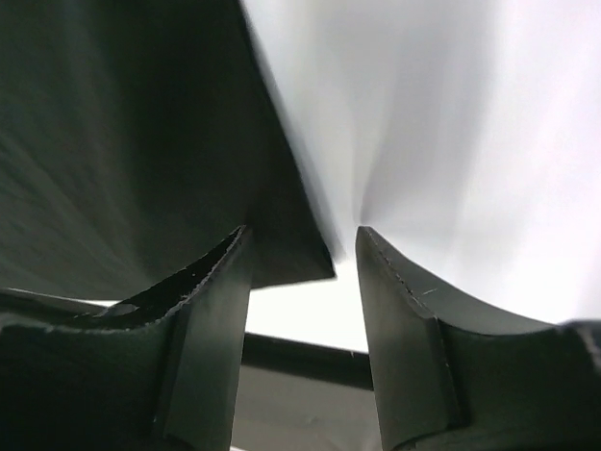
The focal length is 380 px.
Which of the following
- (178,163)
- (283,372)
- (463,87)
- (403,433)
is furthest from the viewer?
(283,372)

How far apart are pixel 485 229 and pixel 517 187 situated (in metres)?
0.02

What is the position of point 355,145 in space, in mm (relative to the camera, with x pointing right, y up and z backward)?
(20, 29, -137)

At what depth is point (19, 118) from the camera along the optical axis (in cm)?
17.4

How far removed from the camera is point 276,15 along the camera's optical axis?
0.407ft

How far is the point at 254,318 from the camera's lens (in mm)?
202

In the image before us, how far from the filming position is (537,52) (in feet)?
0.34

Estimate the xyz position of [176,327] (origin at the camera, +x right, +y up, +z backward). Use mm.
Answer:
(-23, -19, -69)

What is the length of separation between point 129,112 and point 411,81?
0.11m

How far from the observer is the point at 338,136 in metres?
0.14

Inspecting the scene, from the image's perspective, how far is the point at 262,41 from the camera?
13.0 centimetres

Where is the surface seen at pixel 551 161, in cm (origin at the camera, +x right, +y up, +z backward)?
(8.0, 2.0, -11.7)

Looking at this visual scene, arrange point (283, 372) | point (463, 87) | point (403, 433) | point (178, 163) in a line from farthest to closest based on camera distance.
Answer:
point (283, 372) → point (178, 163) → point (463, 87) → point (403, 433)

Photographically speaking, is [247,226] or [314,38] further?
[247,226]

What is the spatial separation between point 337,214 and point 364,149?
30mm

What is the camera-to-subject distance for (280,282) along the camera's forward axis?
0.18 metres

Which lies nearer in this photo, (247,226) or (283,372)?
(247,226)

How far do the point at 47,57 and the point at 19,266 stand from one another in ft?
0.49

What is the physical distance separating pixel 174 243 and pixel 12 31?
4.20 inches

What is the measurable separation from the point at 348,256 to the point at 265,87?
76 millimetres

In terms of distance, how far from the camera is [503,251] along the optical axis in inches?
5.41

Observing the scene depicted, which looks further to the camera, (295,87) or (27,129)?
(27,129)

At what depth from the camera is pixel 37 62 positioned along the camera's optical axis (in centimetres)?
15.5
